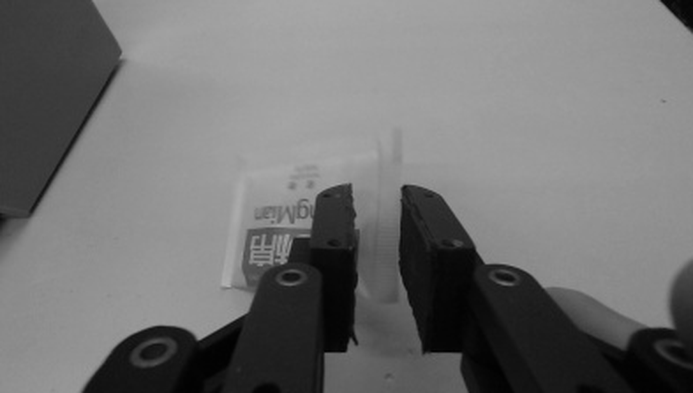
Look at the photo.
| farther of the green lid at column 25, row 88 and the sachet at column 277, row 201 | The green lid. |
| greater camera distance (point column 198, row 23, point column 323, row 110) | Point column 198, row 23. |
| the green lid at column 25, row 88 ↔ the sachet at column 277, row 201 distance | 12.7 cm. |
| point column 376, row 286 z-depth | 9.7 cm. |
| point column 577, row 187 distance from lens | 14.9 cm. |
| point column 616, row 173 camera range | 15.1 cm. |
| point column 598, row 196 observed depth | 14.6 cm. |
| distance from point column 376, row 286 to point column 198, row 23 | 23.3 cm. |
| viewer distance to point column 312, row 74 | 20.7 cm. |
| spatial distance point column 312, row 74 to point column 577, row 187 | 13.8 cm. |
